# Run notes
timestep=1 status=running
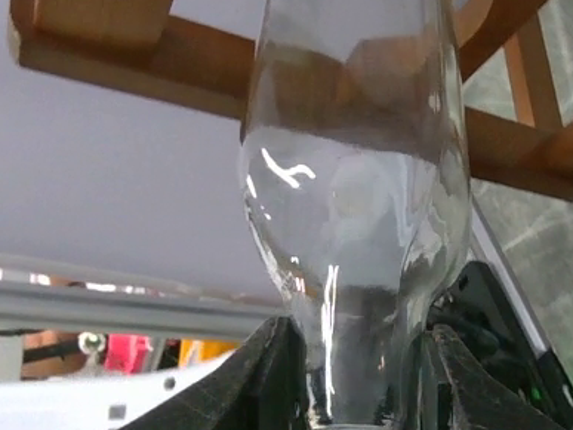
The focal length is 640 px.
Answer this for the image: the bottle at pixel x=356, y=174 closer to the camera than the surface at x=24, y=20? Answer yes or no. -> yes
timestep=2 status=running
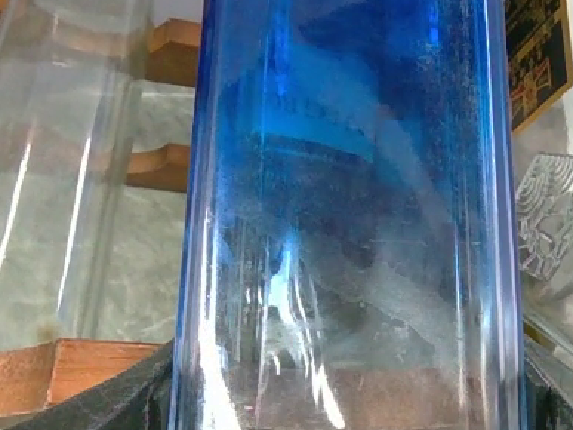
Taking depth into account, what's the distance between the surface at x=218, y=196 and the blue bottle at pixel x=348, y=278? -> 27 millimeters
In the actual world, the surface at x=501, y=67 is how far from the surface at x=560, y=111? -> 75 millimeters
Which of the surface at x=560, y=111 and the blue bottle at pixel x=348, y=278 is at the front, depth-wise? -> the blue bottle at pixel x=348, y=278
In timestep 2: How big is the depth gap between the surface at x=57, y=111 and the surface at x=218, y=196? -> 158 millimeters
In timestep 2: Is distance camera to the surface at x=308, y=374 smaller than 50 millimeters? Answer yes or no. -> no
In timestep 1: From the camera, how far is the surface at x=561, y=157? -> 294 millimeters
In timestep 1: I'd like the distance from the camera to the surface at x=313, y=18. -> 155 millimeters
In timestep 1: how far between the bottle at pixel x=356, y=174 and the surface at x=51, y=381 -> 240 millimeters
